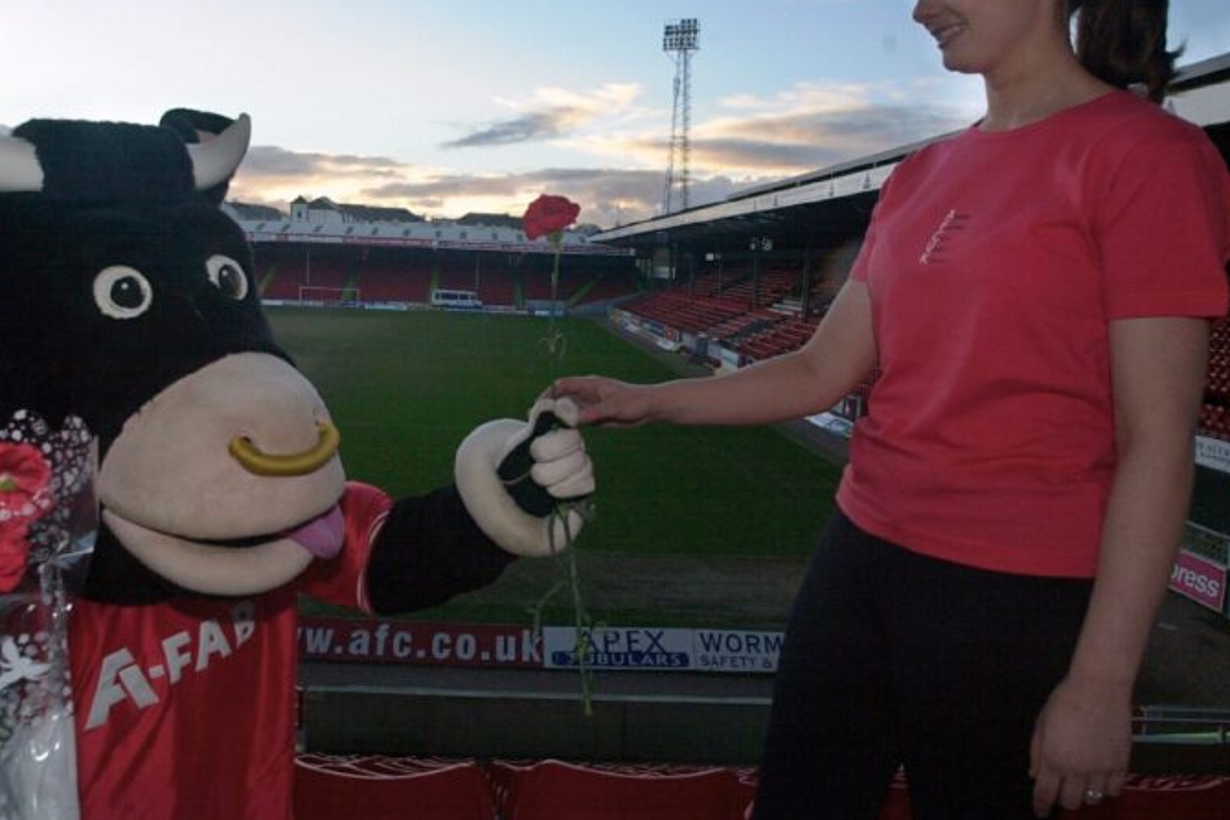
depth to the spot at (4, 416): 1.82 metres
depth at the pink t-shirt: 1.29 metres
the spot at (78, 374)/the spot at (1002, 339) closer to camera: The spot at (1002, 339)
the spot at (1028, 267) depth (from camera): 1.29 metres
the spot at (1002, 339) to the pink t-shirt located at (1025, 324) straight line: 0.03 metres
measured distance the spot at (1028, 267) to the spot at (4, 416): 1.48 metres
